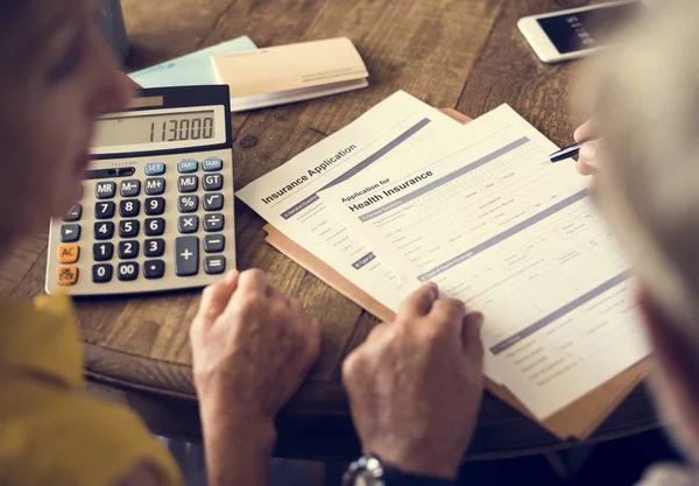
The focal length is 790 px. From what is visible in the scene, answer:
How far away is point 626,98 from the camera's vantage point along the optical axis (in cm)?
39

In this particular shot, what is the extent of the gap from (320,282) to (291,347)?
81mm

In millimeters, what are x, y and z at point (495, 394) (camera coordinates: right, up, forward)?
(113, -117, 610)

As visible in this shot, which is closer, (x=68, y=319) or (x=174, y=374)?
(x=68, y=319)

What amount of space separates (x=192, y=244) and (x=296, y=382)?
6.6 inches

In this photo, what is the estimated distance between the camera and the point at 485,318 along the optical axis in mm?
655

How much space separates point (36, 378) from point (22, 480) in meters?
0.08

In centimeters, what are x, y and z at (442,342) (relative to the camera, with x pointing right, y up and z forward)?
(7, -8, 62)

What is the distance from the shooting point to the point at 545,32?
93 centimetres

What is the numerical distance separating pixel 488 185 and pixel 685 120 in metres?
0.40

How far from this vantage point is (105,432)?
1.59 ft

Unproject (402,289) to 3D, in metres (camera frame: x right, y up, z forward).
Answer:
(0.05, -0.04, 0.68)

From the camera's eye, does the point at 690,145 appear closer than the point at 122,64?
Yes

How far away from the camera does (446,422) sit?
599 mm

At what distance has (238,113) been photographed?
33.4 inches

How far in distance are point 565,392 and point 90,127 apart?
1.30 feet

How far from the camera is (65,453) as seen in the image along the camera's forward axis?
1.52ft

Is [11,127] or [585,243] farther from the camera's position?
[585,243]

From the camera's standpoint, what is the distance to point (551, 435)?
0.61m

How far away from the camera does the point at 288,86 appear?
2.81ft

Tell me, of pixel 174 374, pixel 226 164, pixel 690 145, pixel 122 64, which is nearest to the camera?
pixel 690 145

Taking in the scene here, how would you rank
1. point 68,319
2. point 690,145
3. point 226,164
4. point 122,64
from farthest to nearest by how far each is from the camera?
point 122,64, point 226,164, point 68,319, point 690,145

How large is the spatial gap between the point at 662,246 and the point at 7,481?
14.8 inches
